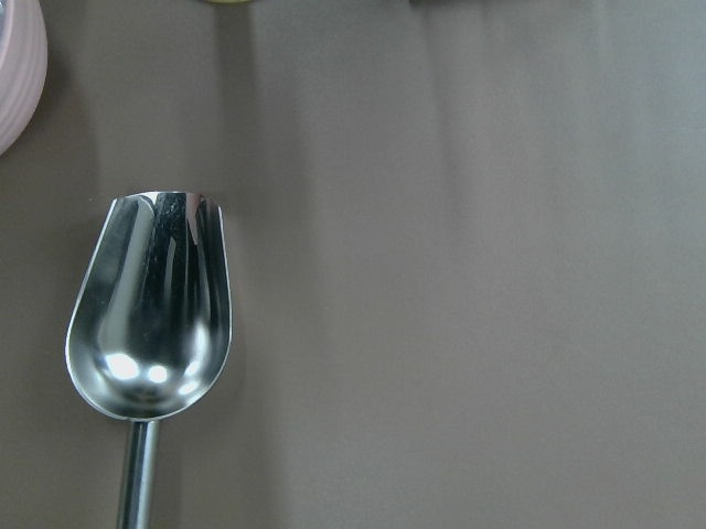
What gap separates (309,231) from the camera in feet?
1.17

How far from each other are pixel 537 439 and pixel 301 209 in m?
0.23

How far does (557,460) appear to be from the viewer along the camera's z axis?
352mm

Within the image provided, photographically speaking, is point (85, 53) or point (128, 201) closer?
point (128, 201)

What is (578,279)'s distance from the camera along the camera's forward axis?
0.36 meters

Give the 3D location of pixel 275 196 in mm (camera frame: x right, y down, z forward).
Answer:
(-55, -46, 357)

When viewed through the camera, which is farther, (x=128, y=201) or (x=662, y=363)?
(x=662, y=363)

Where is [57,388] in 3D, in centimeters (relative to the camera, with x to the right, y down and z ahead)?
(-20.2, 8.6, 34.6)

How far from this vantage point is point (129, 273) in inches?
12.48

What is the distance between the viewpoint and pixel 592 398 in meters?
0.35

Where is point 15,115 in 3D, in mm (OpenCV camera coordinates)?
(-194, -85, 292)

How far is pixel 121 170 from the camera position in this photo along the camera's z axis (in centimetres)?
35.6

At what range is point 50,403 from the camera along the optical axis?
13.60 inches

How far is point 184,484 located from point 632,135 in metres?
0.40

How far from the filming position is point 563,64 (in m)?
0.37

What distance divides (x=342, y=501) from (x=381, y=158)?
23.9 cm

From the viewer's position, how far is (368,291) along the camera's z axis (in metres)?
0.35

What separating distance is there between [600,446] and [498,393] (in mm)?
80

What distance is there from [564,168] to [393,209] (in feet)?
0.41

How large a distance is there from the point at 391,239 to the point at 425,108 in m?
0.10
